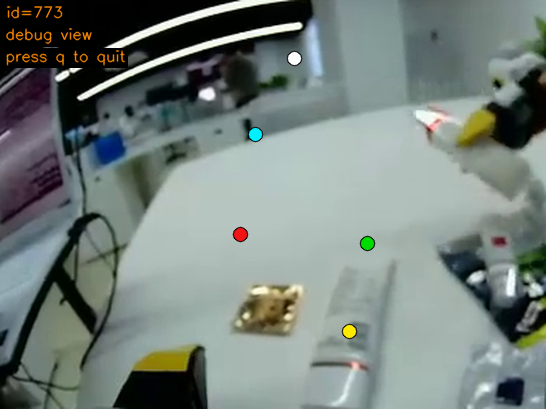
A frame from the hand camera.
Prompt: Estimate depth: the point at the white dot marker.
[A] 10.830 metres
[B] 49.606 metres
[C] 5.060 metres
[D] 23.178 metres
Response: [C]

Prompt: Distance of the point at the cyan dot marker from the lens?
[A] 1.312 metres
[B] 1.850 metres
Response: [A]

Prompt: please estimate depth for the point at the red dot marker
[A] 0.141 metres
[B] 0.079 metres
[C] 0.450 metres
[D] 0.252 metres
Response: [C]

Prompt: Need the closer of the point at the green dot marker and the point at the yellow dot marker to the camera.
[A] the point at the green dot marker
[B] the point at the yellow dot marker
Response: [B]

